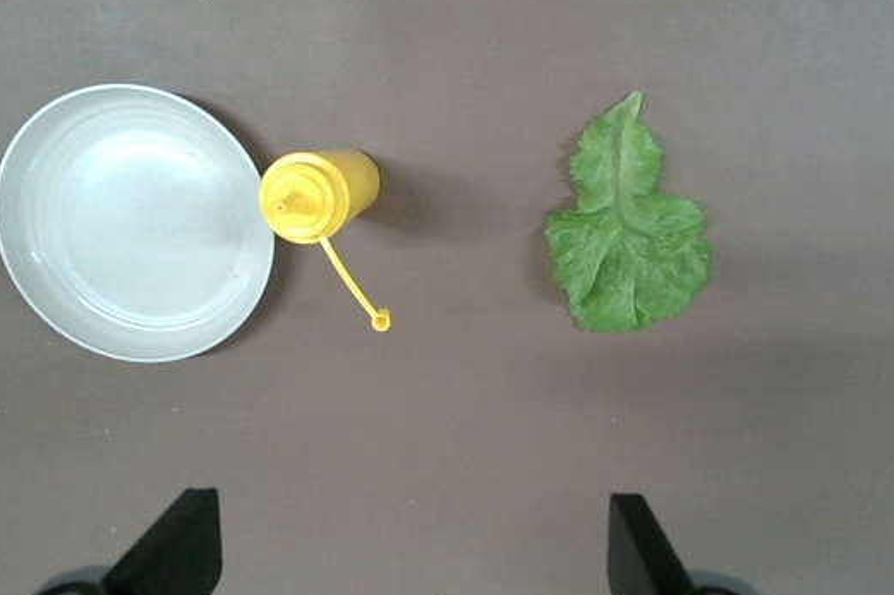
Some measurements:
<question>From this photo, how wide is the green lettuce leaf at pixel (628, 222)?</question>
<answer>9.3 centimetres</answer>
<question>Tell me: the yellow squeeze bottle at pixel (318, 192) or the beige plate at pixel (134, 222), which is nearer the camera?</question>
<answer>The yellow squeeze bottle</answer>
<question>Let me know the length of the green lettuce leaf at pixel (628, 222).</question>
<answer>14.4 centimetres</answer>
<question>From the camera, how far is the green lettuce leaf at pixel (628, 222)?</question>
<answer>46.4 centimetres</answer>
